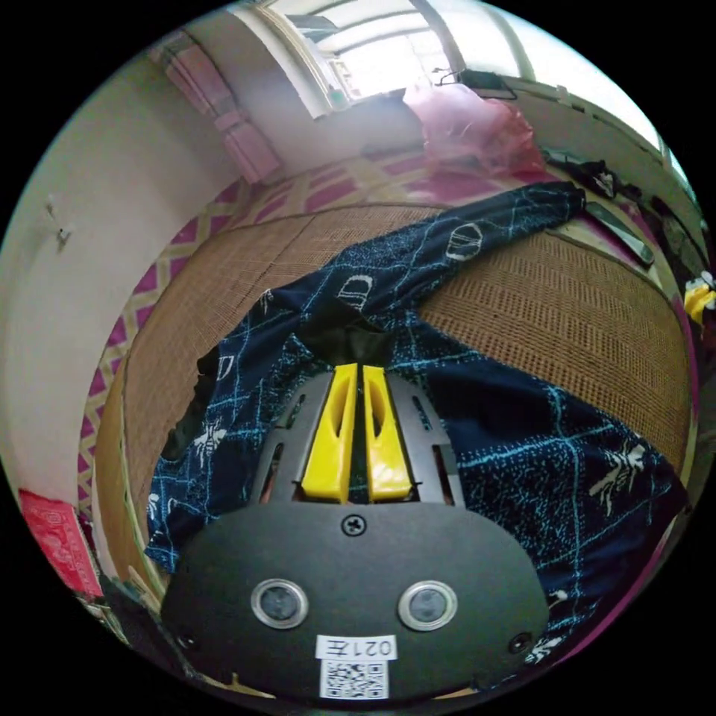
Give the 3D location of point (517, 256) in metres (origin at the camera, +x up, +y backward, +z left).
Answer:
(0.164, -0.240, -0.233)

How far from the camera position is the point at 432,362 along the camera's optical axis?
0.657 ft

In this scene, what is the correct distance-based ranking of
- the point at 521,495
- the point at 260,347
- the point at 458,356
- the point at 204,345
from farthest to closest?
the point at 204,345 > the point at 260,347 > the point at 458,356 > the point at 521,495

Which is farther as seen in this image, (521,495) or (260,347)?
(260,347)

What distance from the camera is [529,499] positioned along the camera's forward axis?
0.398 feet

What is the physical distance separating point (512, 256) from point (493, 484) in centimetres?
30.6

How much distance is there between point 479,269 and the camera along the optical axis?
25.1 centimetres

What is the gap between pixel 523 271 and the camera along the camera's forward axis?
0.228 m

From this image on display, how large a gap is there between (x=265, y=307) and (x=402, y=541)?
381 mm

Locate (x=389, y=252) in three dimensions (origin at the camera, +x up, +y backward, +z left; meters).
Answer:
(0.177, -0.302, -0.042)

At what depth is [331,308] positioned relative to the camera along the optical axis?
26.3 centimetres

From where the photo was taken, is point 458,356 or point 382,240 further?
point 382,240

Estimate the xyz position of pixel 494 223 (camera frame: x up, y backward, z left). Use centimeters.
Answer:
(23.3, -25.8, -21.7)

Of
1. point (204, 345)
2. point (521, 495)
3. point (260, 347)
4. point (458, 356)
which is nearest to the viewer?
point (521, 495)

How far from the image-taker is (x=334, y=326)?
25.2 cm

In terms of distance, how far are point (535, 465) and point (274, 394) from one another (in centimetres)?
28.8

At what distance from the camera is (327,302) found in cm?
27.6

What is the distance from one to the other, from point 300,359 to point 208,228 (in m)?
1.816

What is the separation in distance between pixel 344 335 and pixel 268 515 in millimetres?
208

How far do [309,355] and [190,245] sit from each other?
1807 mm

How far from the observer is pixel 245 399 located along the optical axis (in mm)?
278

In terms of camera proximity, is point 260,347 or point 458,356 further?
point 260,347

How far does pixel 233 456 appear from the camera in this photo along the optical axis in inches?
9.42
